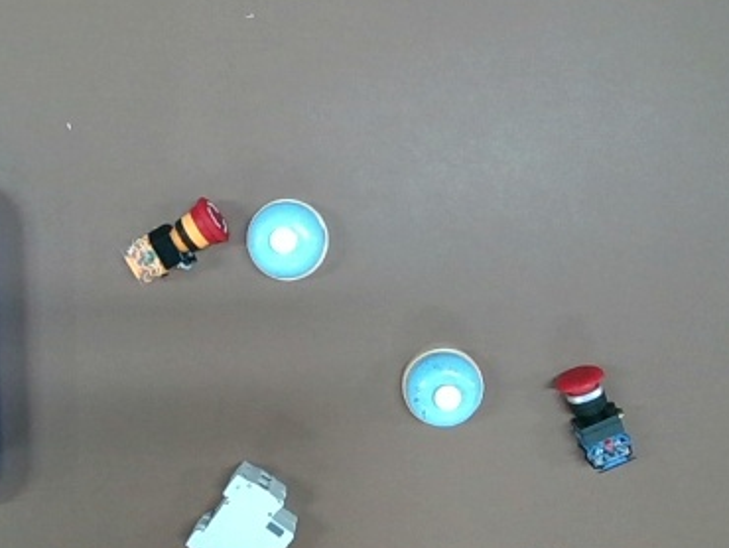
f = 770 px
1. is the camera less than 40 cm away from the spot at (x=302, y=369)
no
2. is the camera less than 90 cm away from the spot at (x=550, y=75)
yes
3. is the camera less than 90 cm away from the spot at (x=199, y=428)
yes
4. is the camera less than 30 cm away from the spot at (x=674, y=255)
no
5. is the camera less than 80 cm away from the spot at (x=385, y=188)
yes
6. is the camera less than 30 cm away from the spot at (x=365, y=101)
no
